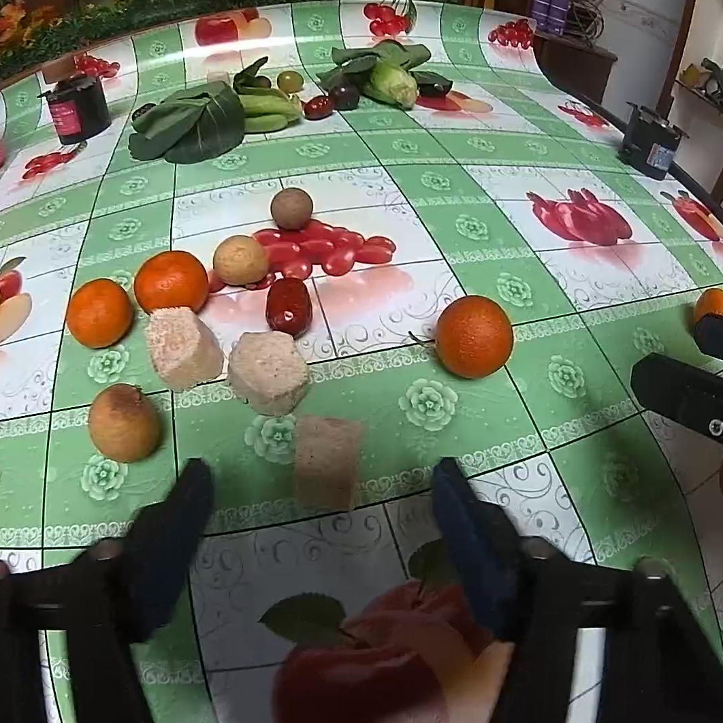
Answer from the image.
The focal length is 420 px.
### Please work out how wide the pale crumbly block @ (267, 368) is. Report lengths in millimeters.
28mm

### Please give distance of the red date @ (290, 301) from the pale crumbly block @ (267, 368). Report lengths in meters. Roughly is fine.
0.03m

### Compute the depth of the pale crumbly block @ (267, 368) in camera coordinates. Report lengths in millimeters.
146mm

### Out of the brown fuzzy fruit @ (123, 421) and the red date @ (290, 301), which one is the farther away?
the red date

